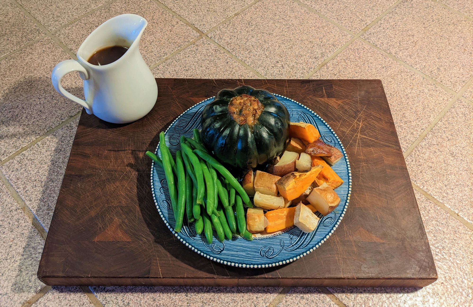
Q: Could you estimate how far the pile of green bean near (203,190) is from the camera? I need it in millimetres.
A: 611
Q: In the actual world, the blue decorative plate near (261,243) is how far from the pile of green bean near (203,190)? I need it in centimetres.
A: 10.0
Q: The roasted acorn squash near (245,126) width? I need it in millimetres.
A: 114
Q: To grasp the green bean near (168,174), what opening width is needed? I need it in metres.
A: 0.009
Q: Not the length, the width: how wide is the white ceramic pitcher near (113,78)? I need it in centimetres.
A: 14.3
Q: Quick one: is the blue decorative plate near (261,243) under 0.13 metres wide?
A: No.
